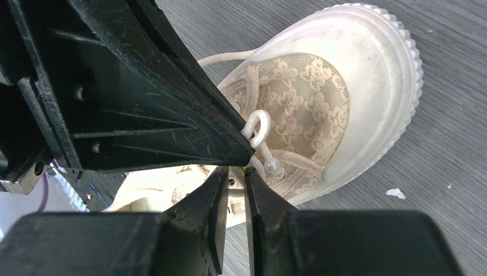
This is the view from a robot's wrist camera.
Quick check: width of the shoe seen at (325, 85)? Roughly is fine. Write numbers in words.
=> nine centimetres
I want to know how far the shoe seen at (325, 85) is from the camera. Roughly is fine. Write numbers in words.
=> twelve centimetres
